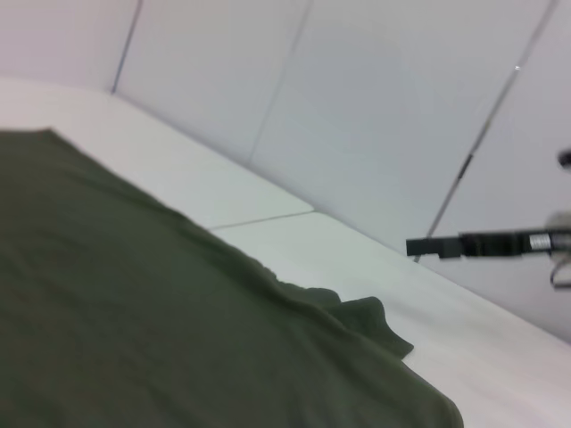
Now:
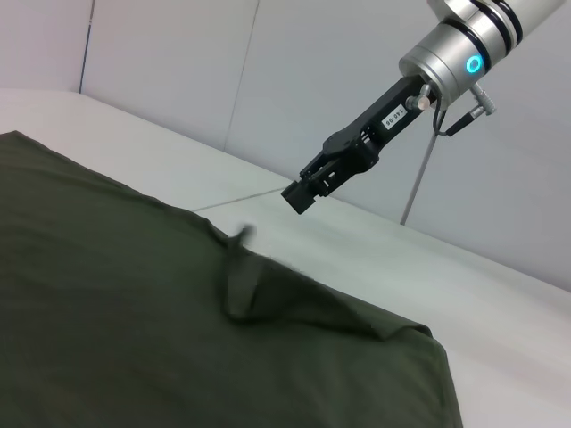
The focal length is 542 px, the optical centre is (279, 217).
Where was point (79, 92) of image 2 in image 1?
[113, 91]
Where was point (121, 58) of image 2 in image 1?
[159, 64]
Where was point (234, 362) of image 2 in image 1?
[246, 390]
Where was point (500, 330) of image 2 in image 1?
[506, 386]
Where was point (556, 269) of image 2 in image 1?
[564, 329]
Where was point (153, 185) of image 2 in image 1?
[178, 195]
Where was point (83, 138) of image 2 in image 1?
[114, 140]
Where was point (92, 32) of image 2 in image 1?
[134, 35]
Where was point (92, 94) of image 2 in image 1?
[126, 96]
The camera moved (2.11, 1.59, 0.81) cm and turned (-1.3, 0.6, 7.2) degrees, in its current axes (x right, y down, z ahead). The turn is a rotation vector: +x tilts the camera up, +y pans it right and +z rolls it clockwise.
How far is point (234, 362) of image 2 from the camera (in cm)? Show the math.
Match in image 1: (246, 390)
Lens distortion: small
With the camera's turn undone = (246, 390) rotated by (1.3, -0.6, -7.2) degrees = (262, 380)
Shift in x = 262 - 234 = 28 px
Pixels from centre = 262 - 279 = -17 px
Depth = (focal length · move right - pixels from centre · move ahead) / shift = (542 · 2.11 - (-17) · 0.81) / 28 = (1143.62 - (-13.77)) / 28 = 1157.39 / 28 = 41.3 cm
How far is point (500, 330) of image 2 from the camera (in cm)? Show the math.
Match in image 1: (506, 386)
Lens distortion: small
With the camera's turn undone = (506, 386) rotated by (1.3, -0.6, -7.2) degrees = (516, 343)
Shift in x = 516 - 500 = 16 px
Pixels from centre = 516 - 279 = 237 px
Depth = (focal length · move right - pixels from centre · move ahead) / shift = (542 · 2.11 - 237 · 0.81) / 16 = (1143.62 - 191.97) / 16 = 951.65 / 16 = 59.5 cm
